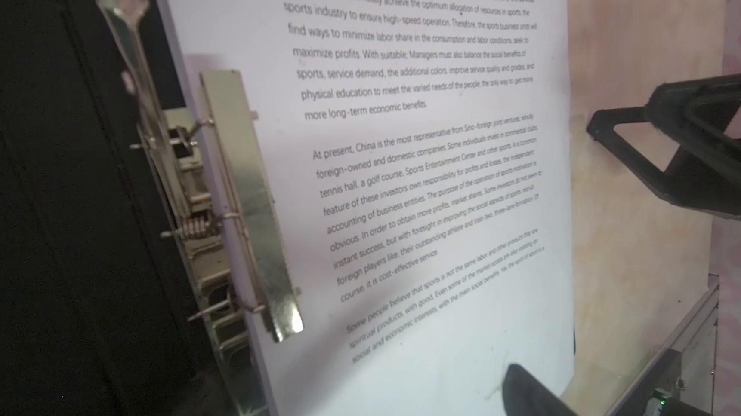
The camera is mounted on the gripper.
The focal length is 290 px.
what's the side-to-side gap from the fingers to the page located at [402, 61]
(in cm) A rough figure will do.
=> right by 2
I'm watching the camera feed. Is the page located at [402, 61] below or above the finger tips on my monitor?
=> above
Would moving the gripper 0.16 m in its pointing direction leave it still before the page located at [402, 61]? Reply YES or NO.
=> NO
